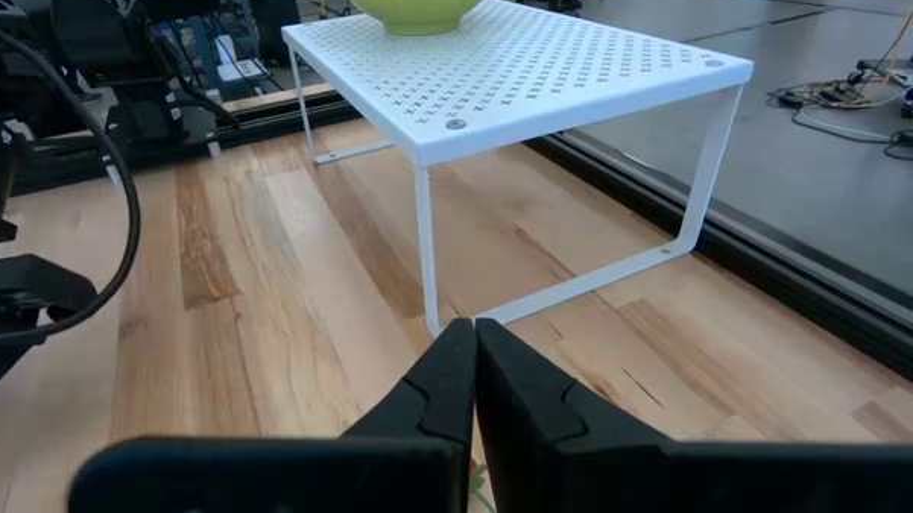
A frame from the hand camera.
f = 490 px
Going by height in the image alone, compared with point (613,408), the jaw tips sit higher.
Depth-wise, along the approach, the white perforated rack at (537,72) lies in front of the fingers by 226 mm.
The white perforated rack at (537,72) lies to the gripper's right.
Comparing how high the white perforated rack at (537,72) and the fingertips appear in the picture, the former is higher.
